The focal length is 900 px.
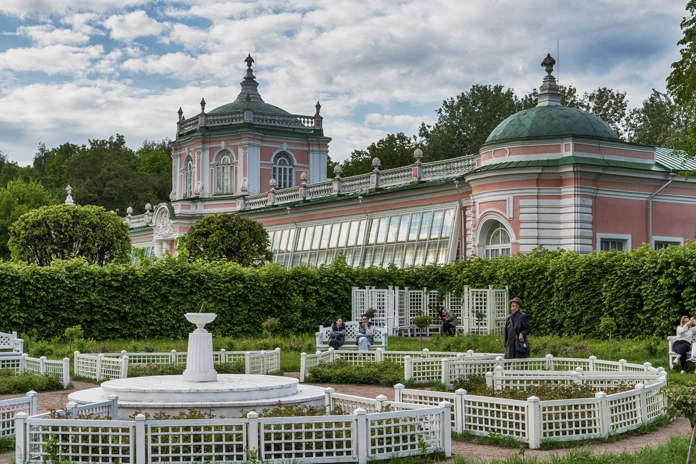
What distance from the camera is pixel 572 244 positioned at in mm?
28543

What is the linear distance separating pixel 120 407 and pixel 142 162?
65447mm

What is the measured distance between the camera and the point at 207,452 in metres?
8.59

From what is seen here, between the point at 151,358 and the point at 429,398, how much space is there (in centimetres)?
844

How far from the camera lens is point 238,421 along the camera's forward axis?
841 centimetres

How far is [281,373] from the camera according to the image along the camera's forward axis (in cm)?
1752

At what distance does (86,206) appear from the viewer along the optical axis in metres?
34.6

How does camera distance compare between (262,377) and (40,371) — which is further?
(40,371)

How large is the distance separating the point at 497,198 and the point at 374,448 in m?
21.4

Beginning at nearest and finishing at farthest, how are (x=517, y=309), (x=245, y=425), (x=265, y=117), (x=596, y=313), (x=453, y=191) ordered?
(x=245, y=425)
(x=517, y=309)
(x=596, y=313)
(x=453, y=191)
(x=265, y=117)

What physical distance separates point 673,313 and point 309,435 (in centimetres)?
1473

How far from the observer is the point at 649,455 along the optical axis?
8.48 meters

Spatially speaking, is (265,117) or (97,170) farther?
(97,170)

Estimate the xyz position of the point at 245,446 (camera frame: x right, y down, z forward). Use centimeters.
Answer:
(-97, 204, 848)

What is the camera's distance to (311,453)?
8760 millimetres

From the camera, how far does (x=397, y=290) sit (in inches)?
1127

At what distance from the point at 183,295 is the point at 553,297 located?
1049 cm

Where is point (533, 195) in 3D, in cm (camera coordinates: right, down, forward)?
(588, -117, 2884)

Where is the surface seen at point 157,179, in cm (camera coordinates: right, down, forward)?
(-1415, -395, 6686)

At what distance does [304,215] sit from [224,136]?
9836 mm

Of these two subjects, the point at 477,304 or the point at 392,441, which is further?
the point at 477,304

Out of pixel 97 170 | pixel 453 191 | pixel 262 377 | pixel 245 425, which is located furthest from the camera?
pixel 97 170

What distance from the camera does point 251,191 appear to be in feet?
155
